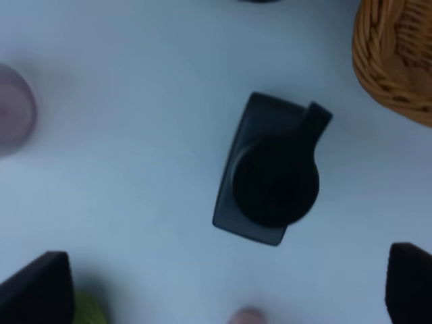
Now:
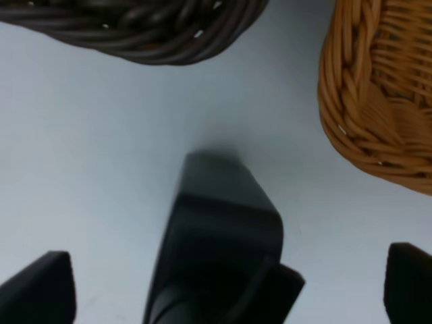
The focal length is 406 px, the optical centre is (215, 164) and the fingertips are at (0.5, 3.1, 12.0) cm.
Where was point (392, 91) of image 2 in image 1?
[411, 61]
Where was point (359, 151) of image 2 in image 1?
[378, 87]
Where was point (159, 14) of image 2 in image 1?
out of view
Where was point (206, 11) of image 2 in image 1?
out of view
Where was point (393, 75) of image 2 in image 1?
[413, 50]
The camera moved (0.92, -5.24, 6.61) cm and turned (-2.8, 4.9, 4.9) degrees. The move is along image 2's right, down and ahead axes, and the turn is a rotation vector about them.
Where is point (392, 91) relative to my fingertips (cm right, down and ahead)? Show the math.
In image 1: (411, 61)
Lens distortion: small
With the camera's turn undone = (411, 61) rotated by (2.8, -4.9, -4.9) degrees = (362, 29)
Disparity in y = 29 - 91 = -62 px
Pixels from centre = 29 - 164 = -135 px
Depth = (focal length × move down - pixels from centre × move ahead) / disparity = (406 × (-5.24) - (-135) × 6.61) / (-62) = (-2127.44 - (-892.35)) / (-62) = -1235.09 / (-62) = 19.9 cm
Right of the camera = (x - centre x) × depth / focal length = (392 - 215) × 19.9 / 406 = 8.7 cm
Down from the camera = (y - centre y) × depth / focal length = (91 - 164) × 19.9 / 406 = -3.6 cm
Offset = (right, down, depth) - fingertips = (8.7, -3.6, 19.9) - (0.5, 3.1, 12.0) = (8.2, -6.7, 7.9) cm
Is that point where the fingertips would close? no
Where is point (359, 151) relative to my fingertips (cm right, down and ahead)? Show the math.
In image 1: (378, 87)
Lens distortion: small
With the camera's turn undone = (378, 87) rotated by (2.8, -4.9, -4.9) degrees = (333, 57)
Disparity in y = 57 - 151 = -94 px
Pixels from centre = 57 - 164 = -107 px
Depth = (focal length × move down - pixels from centre × move ahead) / disparity = (406 × (-5.24) - (-107) × 6.61) / (-94) = (-2127.44 - (-707.27)) / (-94) = -1420.17 / (-94) = 15.1 cm
Right of the camera = (x - centre x) × depth / focal length = (359 - 215) × 15.1 / 406 = 5.4 cm
Down from the camera = (y - centre y) × depth / focal length = (151 - 164) × 15.1 / 406 = -0.5 cm
Offset = (right, down, depth) - fingertips = (5.4, -0.5, 15.1) - (0.5, 3.1, 12.0) = (4.9, -3.6, 3.1) cm
Is that point where the fingertips would close? no
